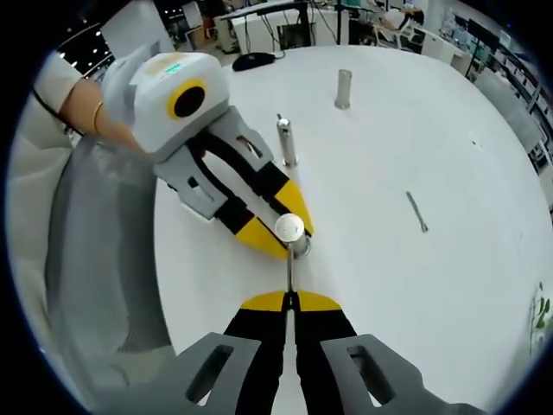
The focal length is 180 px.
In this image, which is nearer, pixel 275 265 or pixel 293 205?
pixel 293 205

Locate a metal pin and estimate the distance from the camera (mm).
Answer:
(289, 229), 116 mm

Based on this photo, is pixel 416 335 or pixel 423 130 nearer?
pixel 416 335

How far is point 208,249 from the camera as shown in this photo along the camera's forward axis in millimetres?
185

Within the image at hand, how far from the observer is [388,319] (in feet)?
0.45

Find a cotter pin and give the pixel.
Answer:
(290,273)

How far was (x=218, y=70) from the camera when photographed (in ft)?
0.26

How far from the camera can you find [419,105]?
24.2cm

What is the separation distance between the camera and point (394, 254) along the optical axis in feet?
0.52

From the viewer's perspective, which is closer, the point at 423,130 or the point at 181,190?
the point at 181,190

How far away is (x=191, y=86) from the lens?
2.87 inches

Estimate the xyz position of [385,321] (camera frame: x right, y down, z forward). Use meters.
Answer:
(0.098, 0.108, 0.135)

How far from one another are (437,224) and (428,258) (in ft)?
0.15

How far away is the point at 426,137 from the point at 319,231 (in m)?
0.24

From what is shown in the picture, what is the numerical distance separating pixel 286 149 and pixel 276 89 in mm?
193

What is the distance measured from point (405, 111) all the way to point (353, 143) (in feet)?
0.50

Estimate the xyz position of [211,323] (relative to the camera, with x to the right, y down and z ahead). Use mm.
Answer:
(-78, 118, 153)

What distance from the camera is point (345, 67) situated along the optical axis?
308 millimetres

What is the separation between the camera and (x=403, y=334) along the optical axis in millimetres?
126
